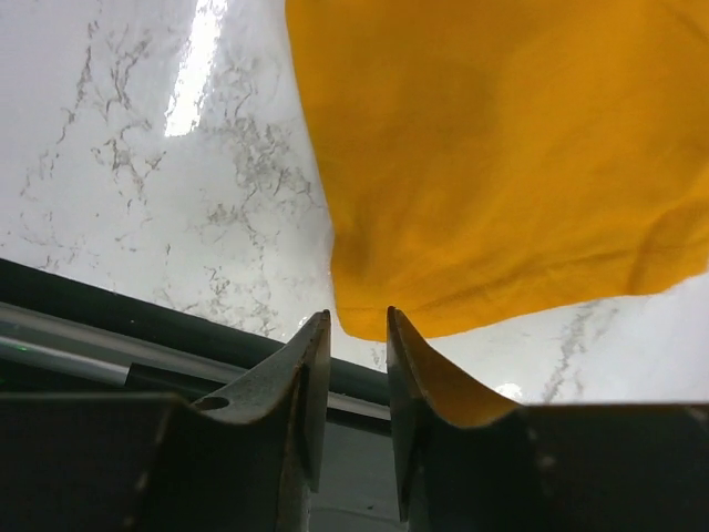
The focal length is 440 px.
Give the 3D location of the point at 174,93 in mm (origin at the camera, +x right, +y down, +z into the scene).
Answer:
(-59, -55, 136)

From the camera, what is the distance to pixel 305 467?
0.305 feet

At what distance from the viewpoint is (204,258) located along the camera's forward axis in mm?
168

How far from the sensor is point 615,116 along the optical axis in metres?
0.15

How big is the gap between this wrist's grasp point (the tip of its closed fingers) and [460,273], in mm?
52

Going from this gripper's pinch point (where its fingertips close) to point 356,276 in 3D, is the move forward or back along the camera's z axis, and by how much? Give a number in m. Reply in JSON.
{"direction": "forward", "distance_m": 0.024}

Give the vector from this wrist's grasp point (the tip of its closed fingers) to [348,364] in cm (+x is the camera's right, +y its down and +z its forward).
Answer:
(-0.4, 2.7, 5.6)

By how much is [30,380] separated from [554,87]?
0.23m

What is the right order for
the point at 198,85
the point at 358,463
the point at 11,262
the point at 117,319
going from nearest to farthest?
the point at 198,85
the point at 11,262
the point at 117,319
the point at 358,463

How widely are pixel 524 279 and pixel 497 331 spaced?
33 millimetres

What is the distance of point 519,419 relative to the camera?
36 mm

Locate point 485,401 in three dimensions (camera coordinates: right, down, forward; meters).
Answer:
(0.022, 0.024, 0.077)

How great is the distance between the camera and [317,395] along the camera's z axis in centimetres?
11.2

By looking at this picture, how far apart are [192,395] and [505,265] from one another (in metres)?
0.15

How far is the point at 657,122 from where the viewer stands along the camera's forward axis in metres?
0.15

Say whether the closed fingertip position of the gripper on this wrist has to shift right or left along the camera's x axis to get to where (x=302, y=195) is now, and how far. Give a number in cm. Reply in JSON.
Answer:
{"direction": "left", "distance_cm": 1.9}

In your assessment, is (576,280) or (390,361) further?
(576,280)

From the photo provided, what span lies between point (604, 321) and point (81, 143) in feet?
0.75

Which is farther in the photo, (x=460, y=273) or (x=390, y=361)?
(x=460, y=273)

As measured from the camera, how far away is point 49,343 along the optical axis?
0.18 metres

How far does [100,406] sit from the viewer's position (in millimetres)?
34

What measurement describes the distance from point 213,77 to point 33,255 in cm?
9.7

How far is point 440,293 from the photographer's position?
0.591ft

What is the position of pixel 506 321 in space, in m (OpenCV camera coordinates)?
(0.067, 0.025, 0.201)

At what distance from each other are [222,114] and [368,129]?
0.157 ft

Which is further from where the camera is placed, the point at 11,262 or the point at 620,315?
the point at 620,315

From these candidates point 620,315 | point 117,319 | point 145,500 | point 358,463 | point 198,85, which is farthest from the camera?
point 358,463
